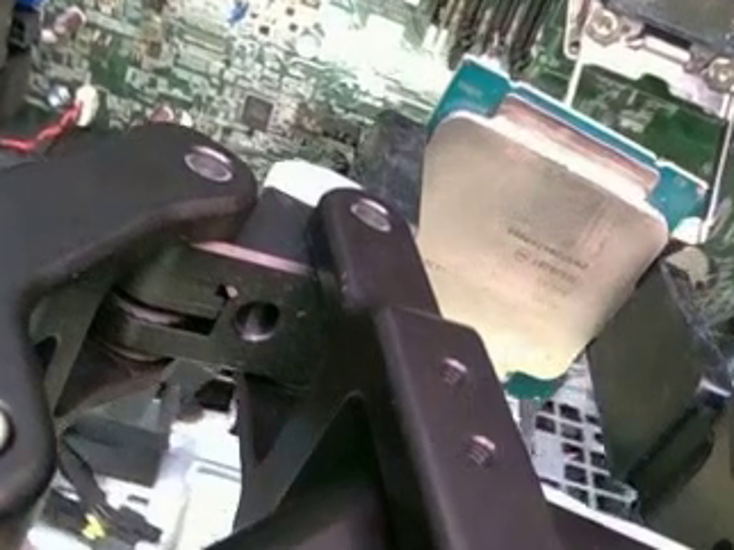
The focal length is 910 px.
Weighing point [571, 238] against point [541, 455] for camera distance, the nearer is point [571, 238].
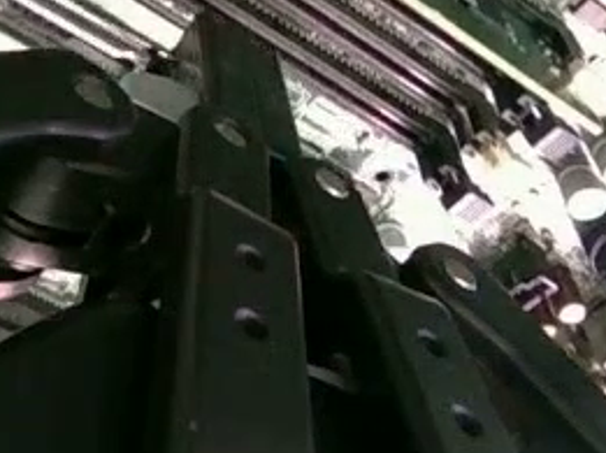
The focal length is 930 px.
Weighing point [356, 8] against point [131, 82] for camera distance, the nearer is point [131, 82].
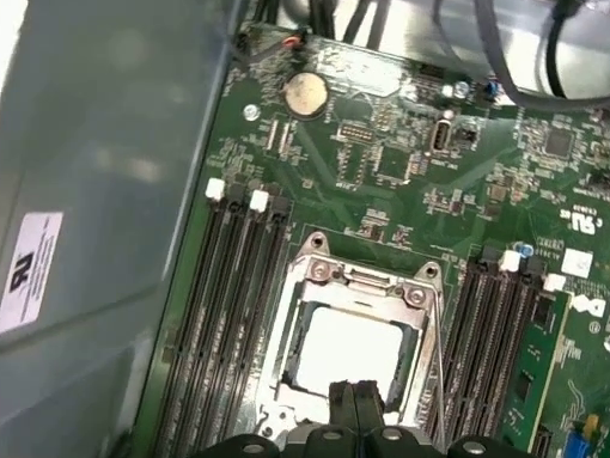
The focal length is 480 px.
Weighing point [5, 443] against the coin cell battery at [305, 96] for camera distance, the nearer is point [5, 443].
